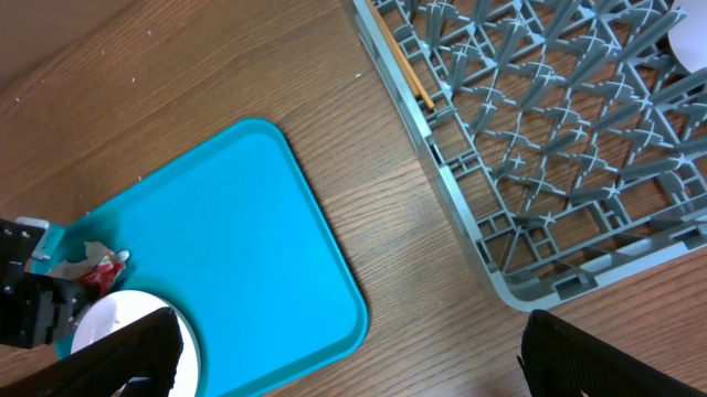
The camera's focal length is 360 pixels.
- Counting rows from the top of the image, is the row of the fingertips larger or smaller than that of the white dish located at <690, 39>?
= larger
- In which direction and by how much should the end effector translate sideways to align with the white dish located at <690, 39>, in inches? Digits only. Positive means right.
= 11.4
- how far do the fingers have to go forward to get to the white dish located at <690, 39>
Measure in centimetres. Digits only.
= 26.4
